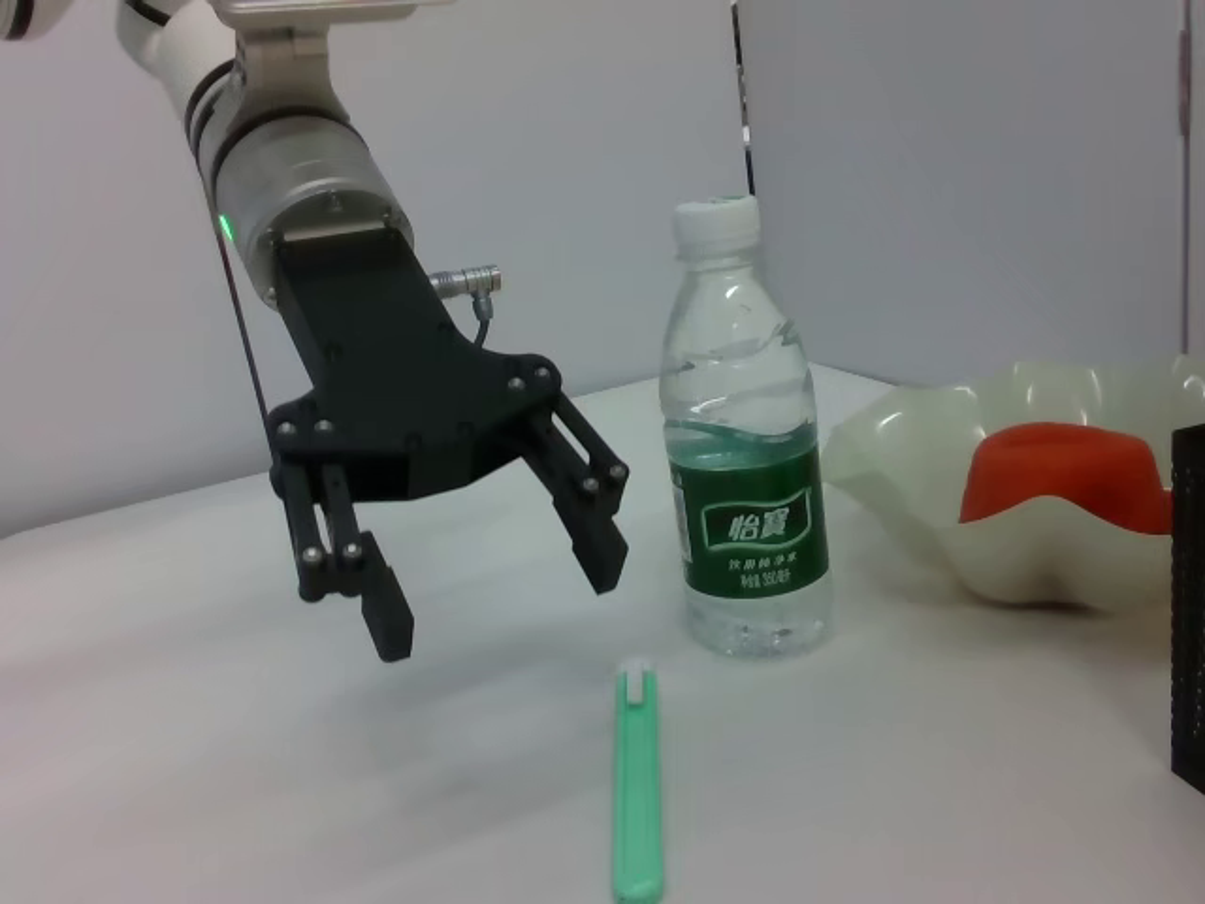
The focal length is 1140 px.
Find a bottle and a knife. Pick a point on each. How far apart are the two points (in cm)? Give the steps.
Bottle: at (750, 490), depth ≈ 42.8 cm
Knife: at (641, 780), depth ≈ 37.2 cm
Offset across the image ≈ 10.2 cm
Depth offset = 42.8 − 37.2 = 5.6 cm
Total distance = √(offset across the image² + depth offset²) = √(10.2² + 5.6²) = 11.6 cm
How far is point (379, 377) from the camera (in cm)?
34.1
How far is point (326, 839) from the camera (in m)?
0.380
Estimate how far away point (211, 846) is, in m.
0.385
